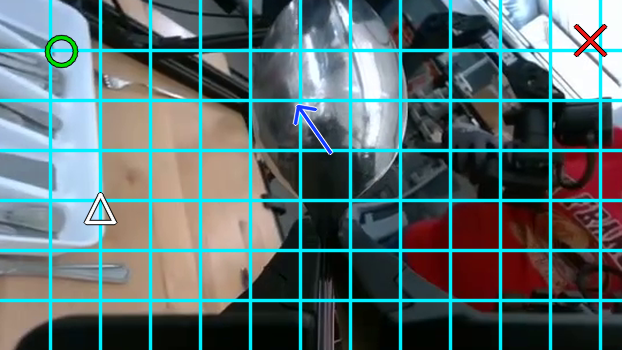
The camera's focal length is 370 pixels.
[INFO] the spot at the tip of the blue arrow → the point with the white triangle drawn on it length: 28.4 centimetres
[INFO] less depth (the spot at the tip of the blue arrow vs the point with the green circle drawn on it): the spot at the tip of the blue arrow
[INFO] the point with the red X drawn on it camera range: 397.6 centimetres
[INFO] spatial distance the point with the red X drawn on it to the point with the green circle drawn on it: 494.4 centimetres
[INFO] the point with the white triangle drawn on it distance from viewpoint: 31.1 centimetres
